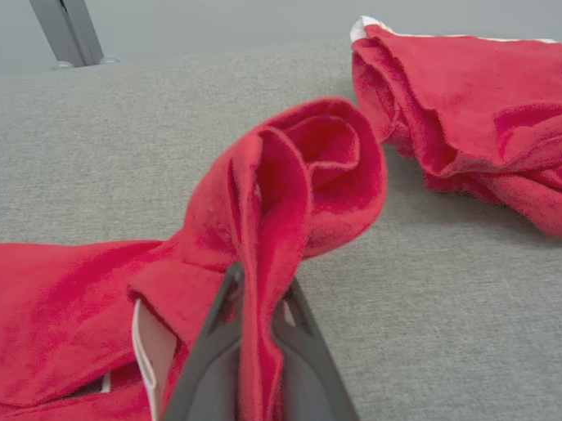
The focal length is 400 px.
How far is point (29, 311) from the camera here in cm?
16.2

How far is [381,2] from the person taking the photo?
25.04 inches

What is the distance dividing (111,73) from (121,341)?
0.880ft

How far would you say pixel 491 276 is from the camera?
19.6cm

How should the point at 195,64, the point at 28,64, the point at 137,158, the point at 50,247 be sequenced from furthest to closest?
the point at 28,64 → the point at 195,64 → the point at 137,158 → the point at 50,247

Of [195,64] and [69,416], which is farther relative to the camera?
[195,64]

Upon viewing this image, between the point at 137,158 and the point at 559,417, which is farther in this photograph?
the point at 137,158

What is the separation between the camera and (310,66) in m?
0.332

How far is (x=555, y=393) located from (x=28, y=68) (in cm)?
75.4

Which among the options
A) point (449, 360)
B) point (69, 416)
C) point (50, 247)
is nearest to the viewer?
point (69, 416)

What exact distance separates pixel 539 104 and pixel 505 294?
0.303ft

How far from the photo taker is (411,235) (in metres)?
0.211

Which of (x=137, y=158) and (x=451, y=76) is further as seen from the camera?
(x=137, y=158)

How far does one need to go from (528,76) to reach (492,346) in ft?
0.509

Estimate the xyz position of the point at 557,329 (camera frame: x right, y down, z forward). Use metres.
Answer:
(0.118, 0.051, 0.179)

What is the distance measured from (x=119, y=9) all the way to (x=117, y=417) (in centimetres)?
61.0

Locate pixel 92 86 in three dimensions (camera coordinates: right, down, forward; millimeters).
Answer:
(-154, -102, 323)

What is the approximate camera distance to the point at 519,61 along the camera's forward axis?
9.80 inches

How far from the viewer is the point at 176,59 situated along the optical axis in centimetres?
35.3

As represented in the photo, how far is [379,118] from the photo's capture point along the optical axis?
210 mm

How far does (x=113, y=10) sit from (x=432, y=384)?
0.642 metres

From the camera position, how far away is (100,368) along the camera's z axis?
0.487ft

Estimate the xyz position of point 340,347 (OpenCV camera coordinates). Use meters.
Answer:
(0.025, 0.058, 0.170)
